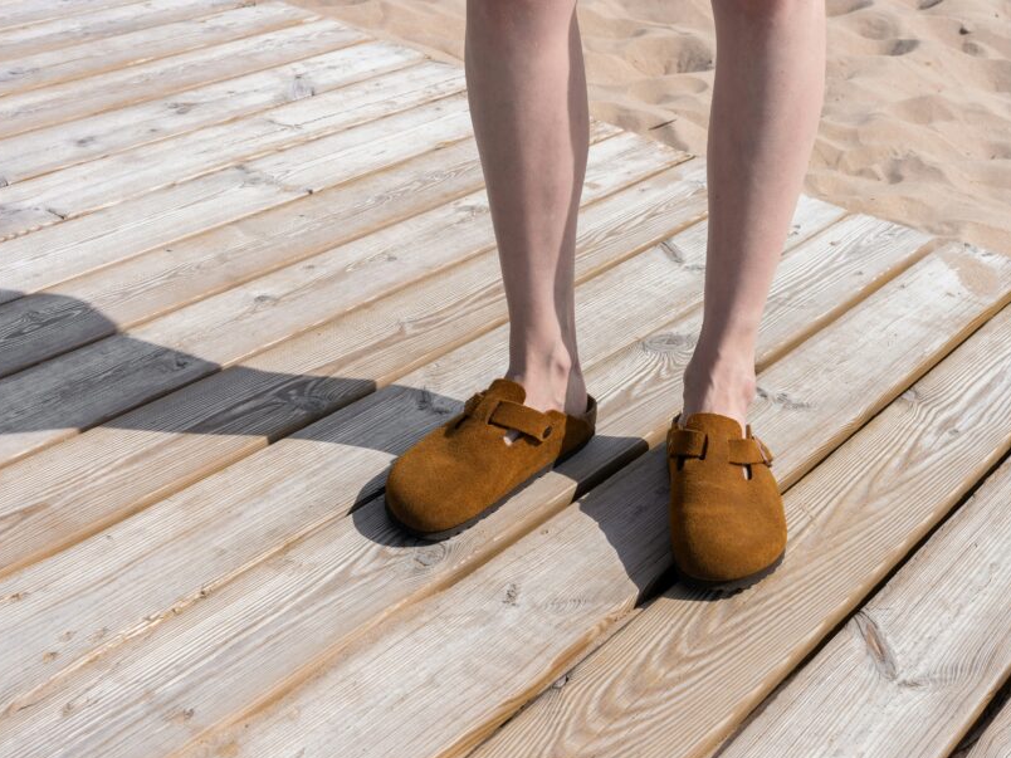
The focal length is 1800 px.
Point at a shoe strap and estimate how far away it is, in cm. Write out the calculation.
Position in the image: (701, 446)
Edge pixels: (668, 440), (771, 454)
Size in pixels = √((771 − 668)² + (454 − 440)²) = 104 px
Physical size ≈ 9.2 cm
Depth = focal length × physical size ÷ size in pixels = 1800 × 9.2 ÷ 104 = 159.2 cm
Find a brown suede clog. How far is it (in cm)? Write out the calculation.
Position in the image: (480, 459)
Edge pixels: (390, 510), (591, 396)
Size in pixels = √((591 − 390)² + (510 − 396)²) = 231 px
Physical size ≈ 20.5 cm
Depth = focal length × physical size ÷ size in pixels = 1800 × 20.5 ÷ 231 = 159.7 cm
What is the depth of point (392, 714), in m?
1.438
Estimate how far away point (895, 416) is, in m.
1.800
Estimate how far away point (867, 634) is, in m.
1.530
